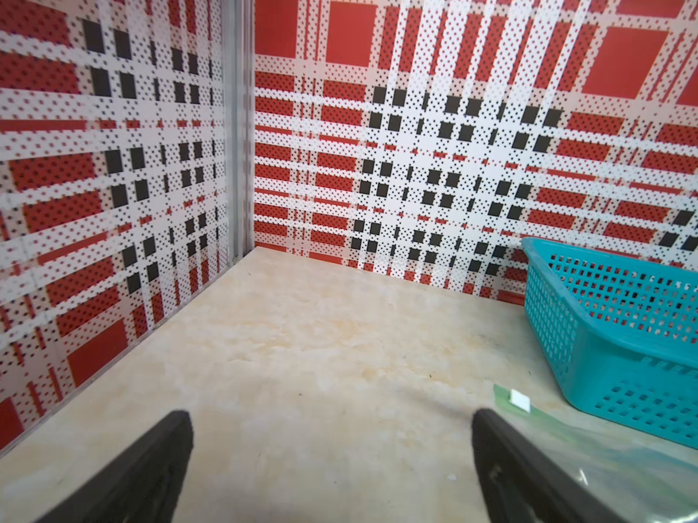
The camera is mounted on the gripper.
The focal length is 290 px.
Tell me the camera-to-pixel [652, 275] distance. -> 454 mm
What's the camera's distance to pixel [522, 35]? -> 406 mm
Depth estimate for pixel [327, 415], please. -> 269 mm
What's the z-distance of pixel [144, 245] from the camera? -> 348 mm
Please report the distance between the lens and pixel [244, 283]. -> 437 mm
